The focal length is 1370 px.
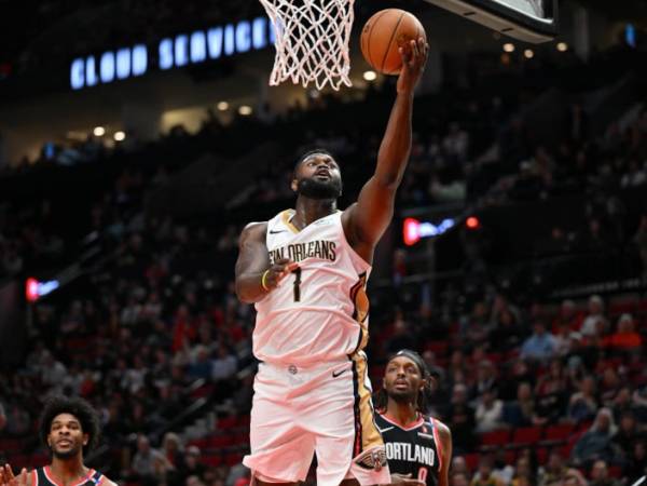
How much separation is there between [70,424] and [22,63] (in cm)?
2843

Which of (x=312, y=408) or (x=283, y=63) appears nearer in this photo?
(x=312, y=408)

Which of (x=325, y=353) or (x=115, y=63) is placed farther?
(x=115, y=63)

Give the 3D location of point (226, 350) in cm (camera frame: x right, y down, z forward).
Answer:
(-143, 158, 2017)

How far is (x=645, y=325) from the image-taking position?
52.8 ft

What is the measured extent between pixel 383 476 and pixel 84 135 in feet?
104

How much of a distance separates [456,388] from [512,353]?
6.20 feet

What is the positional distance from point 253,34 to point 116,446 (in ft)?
45.3

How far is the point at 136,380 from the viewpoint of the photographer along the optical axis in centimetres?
2030

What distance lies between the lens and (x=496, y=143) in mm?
23922

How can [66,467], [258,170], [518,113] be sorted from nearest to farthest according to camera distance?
[66,467], [518,113], [258,170]

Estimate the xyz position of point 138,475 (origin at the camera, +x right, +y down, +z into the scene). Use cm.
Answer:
(-218, 274, 1612)

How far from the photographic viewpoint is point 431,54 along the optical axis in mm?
29281

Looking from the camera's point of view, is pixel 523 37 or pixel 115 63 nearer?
pixel 523 37

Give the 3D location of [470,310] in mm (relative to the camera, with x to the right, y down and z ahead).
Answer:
(1995, 914, 18516)

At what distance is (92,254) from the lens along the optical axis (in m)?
28.3

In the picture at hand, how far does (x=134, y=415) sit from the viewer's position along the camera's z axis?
18844 millimetres

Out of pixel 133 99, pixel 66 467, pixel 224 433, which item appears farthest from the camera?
pixel 133 99

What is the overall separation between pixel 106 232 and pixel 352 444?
23.0 metres

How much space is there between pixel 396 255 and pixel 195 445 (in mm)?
4887

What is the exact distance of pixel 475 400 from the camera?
15055 mm

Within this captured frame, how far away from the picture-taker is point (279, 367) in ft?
20.7

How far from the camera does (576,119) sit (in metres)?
23.4
